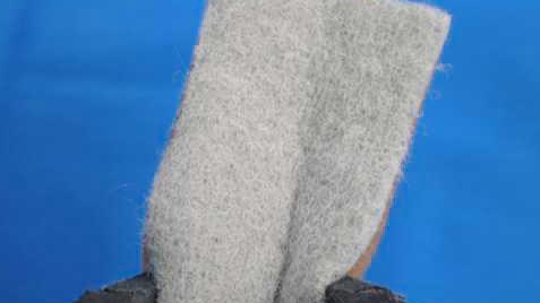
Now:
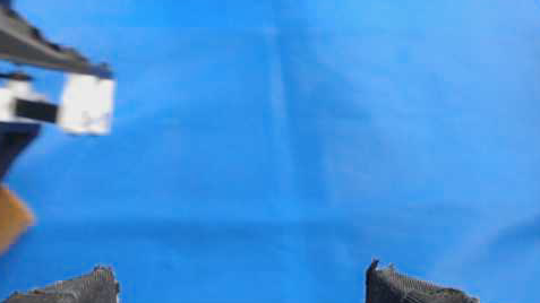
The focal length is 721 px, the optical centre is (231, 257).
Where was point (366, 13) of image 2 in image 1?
out of view
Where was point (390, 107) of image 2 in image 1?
out of view
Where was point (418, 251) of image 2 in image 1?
out of view
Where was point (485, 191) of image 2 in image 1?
out of view
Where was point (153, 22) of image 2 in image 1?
out of view
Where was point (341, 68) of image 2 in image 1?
out of view
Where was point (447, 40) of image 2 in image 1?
out of view
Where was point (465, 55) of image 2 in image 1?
out of view
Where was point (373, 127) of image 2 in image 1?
out of view
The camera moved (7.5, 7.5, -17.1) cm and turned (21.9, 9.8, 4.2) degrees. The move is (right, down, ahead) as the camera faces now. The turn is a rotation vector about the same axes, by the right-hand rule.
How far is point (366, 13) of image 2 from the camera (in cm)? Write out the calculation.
Match in image 1: out of view, so can't triangulate
Estimated depth ≈ 55.7 cm
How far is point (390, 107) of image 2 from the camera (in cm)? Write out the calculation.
Match in image 1: out of view, so can't triangulate
Estimated depth ≈ 49.6 cm
